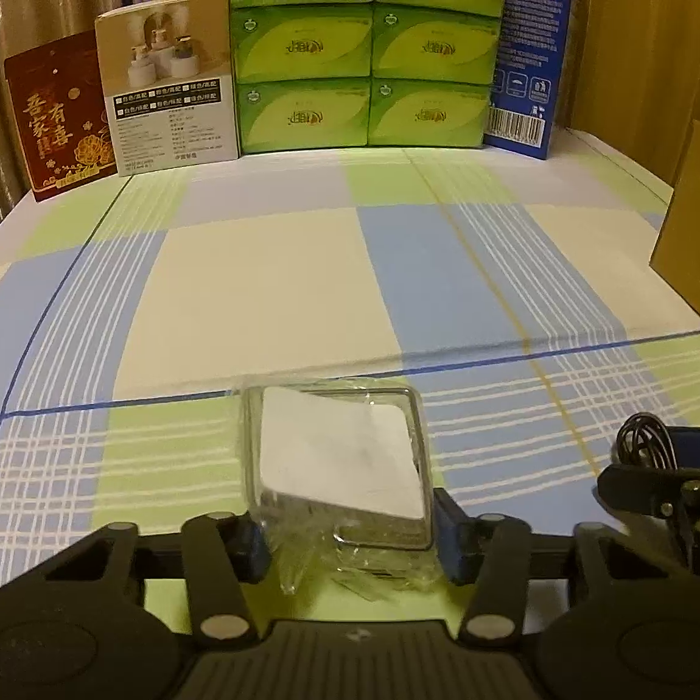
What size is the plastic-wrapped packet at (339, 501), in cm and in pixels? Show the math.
Actual size ≈ 7.4 cm
Opposite edges: (327, 381), (348, 587)
Size in pixels = sqrt((348 - 327)^2 + (587 - 381)^2) = 207 px
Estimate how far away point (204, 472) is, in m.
0.177
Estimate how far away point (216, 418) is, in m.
0.196
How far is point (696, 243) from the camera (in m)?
0.248
